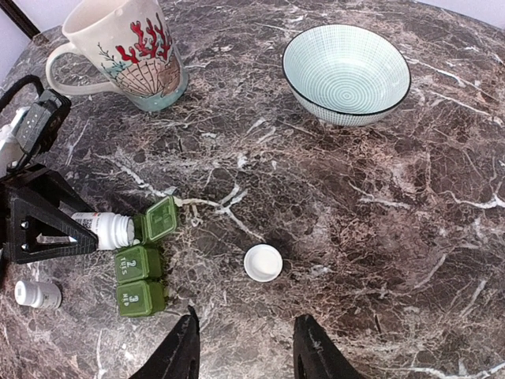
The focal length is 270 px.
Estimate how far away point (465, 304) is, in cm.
16.7
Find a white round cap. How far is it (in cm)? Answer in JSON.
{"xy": [263, 260], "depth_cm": 20.8}
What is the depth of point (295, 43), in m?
0.220
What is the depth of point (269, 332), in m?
0.197
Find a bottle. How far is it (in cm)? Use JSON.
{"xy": [32, 294], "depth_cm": 20.4}
